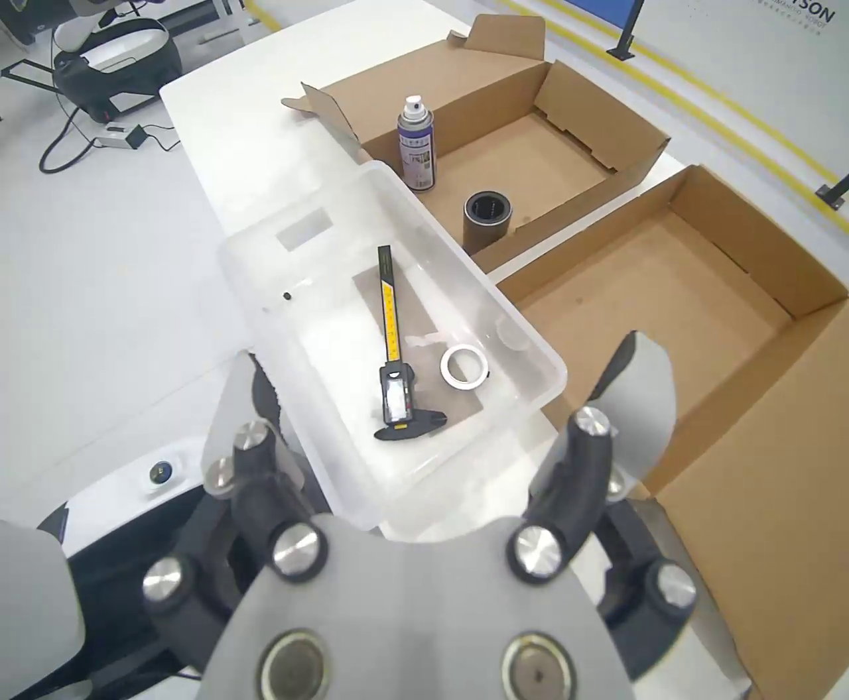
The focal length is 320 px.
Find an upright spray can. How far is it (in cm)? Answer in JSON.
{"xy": [418, 142], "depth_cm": 37.0}
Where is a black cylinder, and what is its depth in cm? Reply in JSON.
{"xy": [485, 218], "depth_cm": 36.0}
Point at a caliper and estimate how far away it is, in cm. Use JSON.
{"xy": [393, 345], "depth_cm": 34.8}
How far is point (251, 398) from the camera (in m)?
0.094
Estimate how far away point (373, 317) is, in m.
0.373
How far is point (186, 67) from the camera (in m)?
2.039
